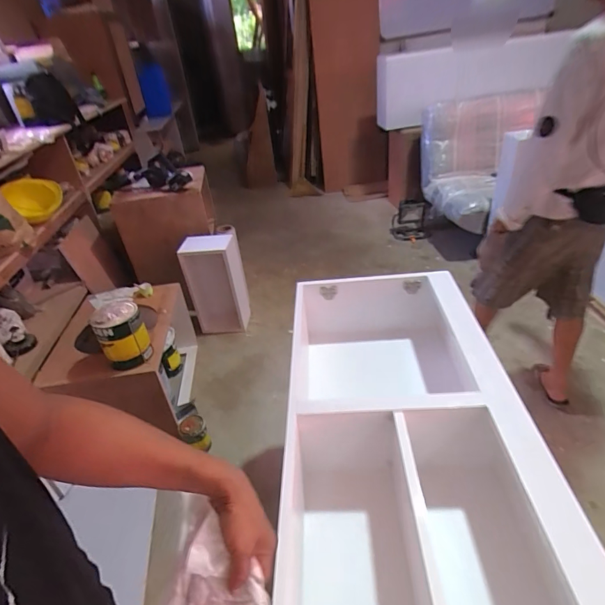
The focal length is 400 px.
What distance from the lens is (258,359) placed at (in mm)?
2040

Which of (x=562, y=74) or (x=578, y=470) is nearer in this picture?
(x=562, y=74)

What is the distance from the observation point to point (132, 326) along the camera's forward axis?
1421 mm

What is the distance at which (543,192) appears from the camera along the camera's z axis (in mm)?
1196

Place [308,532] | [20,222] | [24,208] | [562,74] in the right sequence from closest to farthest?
1. [308,532]
2. [562,74]
3. [20,222]
4. [24,208]

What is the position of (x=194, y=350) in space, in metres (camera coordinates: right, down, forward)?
(-0.599, 0.266, 2.209)

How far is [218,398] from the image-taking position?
1.896 meters

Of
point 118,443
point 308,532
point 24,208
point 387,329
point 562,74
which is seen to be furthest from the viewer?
point 24,208

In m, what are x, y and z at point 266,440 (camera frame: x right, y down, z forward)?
(-0.159, 0.614, 1.761)

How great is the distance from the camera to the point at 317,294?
134.7cm

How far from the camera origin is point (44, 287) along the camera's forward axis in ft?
6.890

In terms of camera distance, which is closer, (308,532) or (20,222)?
(308,532)

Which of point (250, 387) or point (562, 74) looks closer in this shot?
point (562, 74)

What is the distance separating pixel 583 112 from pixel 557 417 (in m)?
1.160

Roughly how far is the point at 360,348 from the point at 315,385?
0.222 m

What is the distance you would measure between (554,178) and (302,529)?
3.812 ft

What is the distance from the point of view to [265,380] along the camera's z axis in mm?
1947

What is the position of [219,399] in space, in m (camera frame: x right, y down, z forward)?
(-0.398, 0.464, 1.895)

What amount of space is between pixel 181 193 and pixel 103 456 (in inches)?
74.88

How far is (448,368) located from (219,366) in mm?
1138

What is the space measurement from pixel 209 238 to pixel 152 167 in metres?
0.491

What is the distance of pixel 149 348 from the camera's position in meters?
1.511

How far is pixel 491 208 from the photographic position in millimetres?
2320
